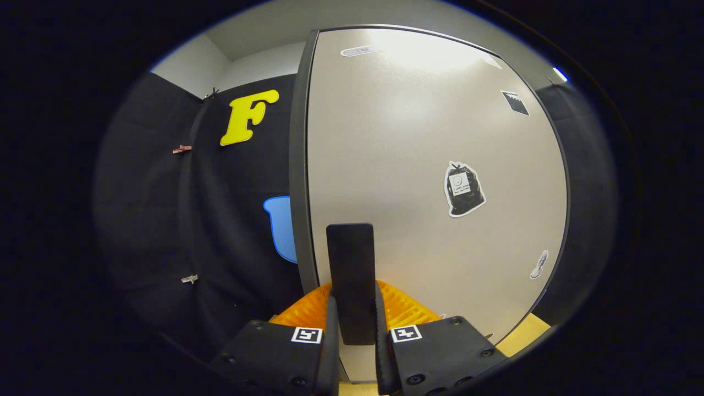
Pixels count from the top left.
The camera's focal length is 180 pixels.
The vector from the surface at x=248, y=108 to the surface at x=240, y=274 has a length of 32.0 inches.
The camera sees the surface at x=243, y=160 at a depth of 22.3 inches.
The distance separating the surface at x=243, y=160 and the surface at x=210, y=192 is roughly 8.4 inches.
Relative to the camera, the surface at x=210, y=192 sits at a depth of 21.3 inches.
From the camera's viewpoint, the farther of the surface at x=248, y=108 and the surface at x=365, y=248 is the surface at x=248, y=108.
